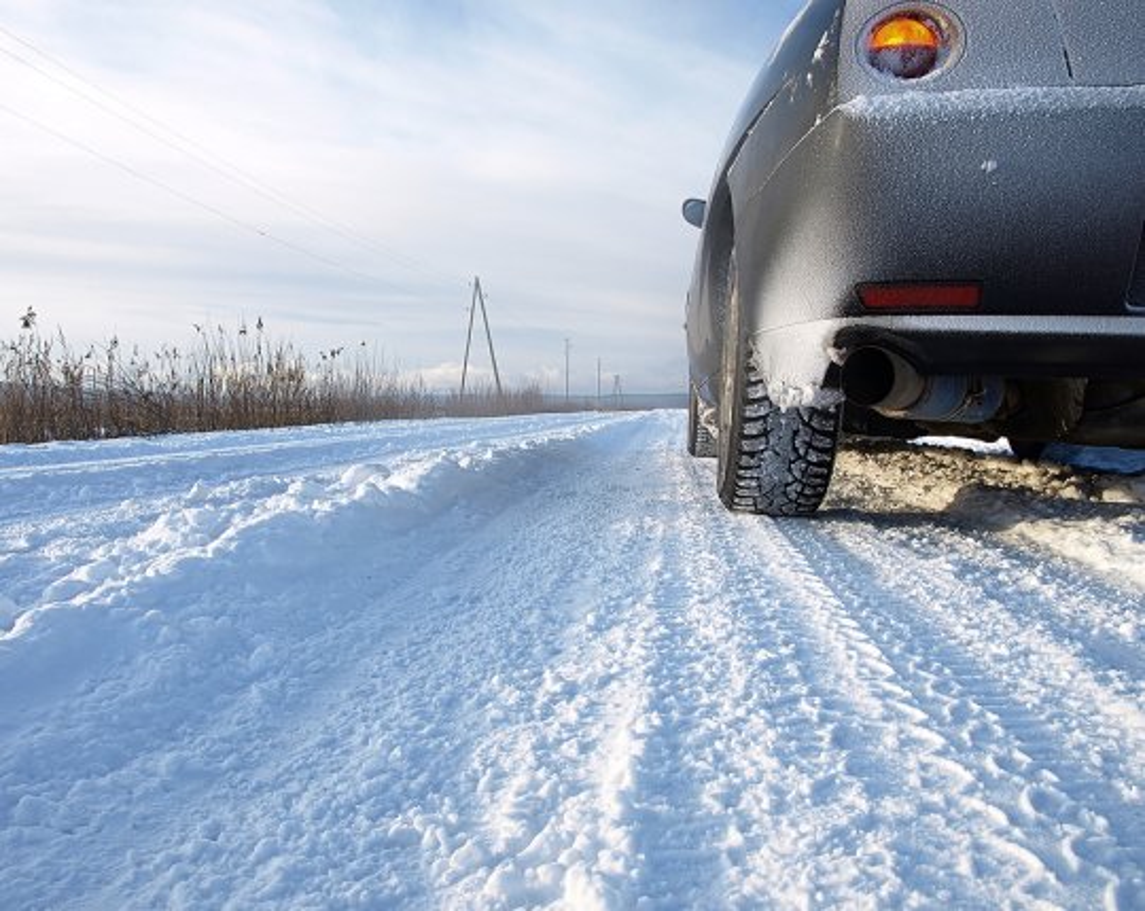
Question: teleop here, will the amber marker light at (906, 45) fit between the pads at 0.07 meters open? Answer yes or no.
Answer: no

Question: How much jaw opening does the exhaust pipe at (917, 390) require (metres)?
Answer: About 0.07 meters, judging by the image.

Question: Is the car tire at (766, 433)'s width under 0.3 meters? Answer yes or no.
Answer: yes

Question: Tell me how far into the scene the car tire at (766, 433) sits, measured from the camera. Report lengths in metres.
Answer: The depth is 1.68 meters.

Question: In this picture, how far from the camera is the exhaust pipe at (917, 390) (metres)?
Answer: That's 1.58 meters.

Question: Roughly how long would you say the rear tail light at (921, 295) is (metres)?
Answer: 0.16 meters.

